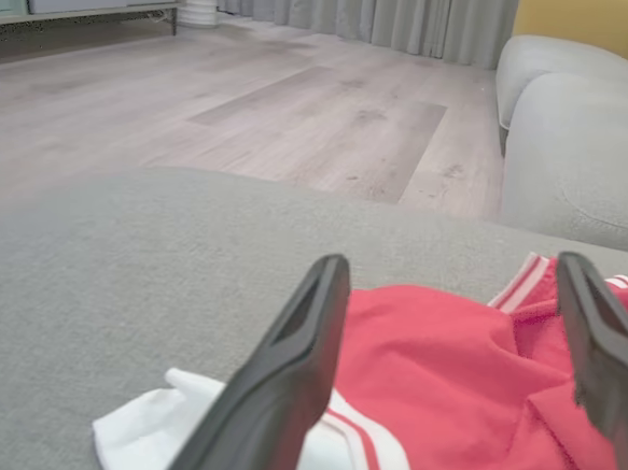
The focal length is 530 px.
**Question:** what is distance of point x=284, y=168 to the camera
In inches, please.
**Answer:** 58.2 in.

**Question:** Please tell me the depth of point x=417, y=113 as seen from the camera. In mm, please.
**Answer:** 2135 mm.

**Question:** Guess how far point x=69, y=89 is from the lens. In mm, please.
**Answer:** 1891 mm.

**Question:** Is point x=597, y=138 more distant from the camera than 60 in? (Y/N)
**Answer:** N.

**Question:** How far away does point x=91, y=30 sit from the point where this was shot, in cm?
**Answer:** 276.9 cm.

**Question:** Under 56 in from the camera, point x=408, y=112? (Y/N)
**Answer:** N.

